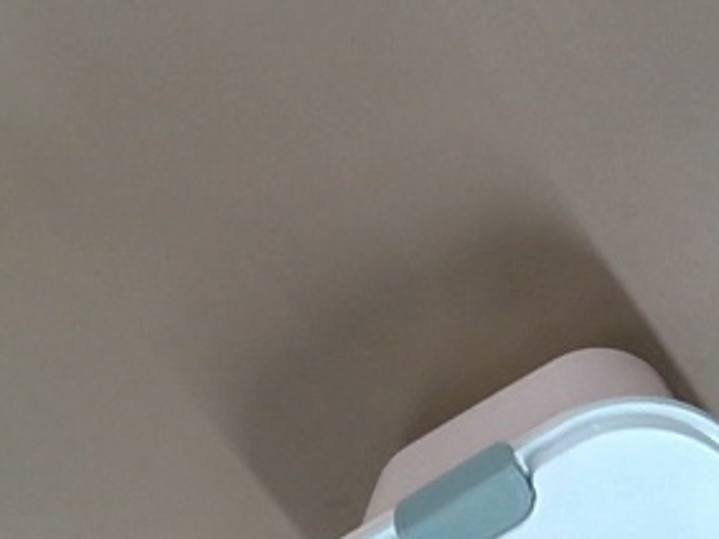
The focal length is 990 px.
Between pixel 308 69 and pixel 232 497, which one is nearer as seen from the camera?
pixel 308 69

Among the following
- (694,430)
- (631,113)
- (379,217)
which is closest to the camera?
(694,430)

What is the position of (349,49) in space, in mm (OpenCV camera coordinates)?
(-5, -122, 547)

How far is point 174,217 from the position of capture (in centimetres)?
59.0

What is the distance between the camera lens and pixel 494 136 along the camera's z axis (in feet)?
1.806

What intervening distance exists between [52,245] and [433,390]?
9.68 inches

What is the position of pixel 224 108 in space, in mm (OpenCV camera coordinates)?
(-76, -92, 566)

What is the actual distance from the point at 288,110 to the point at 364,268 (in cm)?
10.2

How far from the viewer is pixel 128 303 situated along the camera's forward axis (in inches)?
24.06

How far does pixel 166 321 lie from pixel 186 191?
0.274 feet

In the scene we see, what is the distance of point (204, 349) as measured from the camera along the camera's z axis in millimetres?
614

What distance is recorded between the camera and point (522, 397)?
533 mm

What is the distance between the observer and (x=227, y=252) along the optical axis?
0.593 metres

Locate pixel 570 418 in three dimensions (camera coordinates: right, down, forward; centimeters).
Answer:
(9.5, 6.7, 43.8)

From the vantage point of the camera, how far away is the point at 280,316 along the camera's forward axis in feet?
1.970

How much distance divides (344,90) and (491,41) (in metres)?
0.086

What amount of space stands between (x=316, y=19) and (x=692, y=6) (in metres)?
0.204

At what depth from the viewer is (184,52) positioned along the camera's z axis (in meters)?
0.559

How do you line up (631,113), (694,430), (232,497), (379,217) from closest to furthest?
1. (694,430)
2. (631,113)
3. (379,217)
4. (232,497)

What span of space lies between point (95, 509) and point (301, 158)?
0.277 metres

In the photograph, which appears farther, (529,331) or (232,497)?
(232,497)

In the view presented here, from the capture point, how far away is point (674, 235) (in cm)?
55.4

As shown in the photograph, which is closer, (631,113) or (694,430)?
(694,430)
